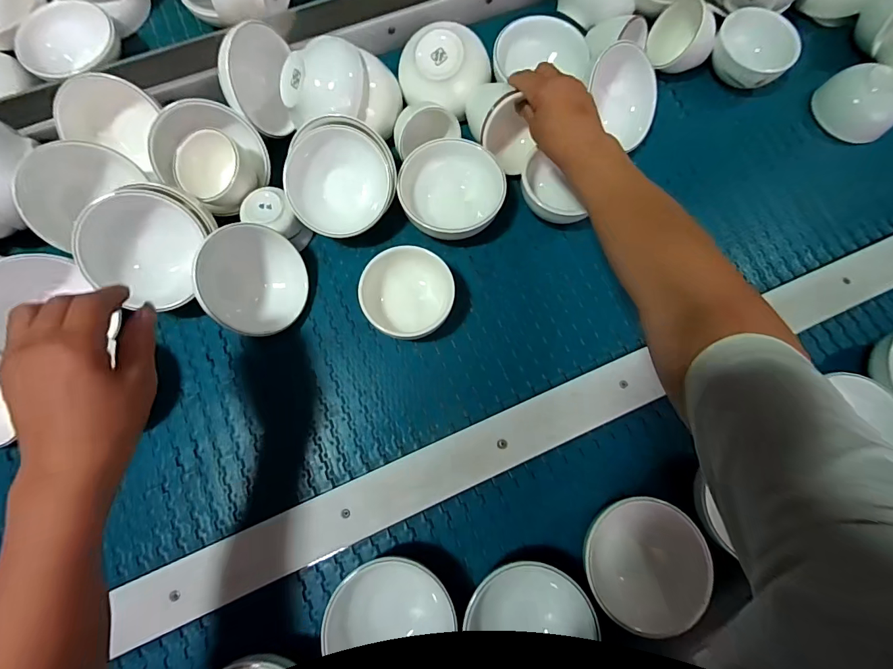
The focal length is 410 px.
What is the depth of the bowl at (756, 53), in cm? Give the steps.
Endpoints: (713, 47), (801, 47)
Physical size ≈ 11.7 cm
Apparent size = 801 − 713 = 88 px
Depth = focal length × physical size ÷ apparent size = 410 × 11.7 ÷ 88 = 54.5 cm
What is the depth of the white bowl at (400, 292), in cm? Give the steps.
Endpoints: (357, 292), (455, 292)
Physical size ≈ 10.7 cm
Apparent size = 455 − 357 = 98 px
Depth = focal length × physical size ÷ apparent size = 410 × 10.7 ÷ 98 = 44.8 cm
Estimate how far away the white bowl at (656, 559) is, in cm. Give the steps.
Endpoints: (648, 497), (649, 639)
Physical size ≈ 14.0 cm
Apparent size = √((649 − 648)² + (639 − 497)²) = 142 px
Depth = focal length × physical size ÷ apparent size = 410 × 14.0 ÷ 142 = 40.4 cm
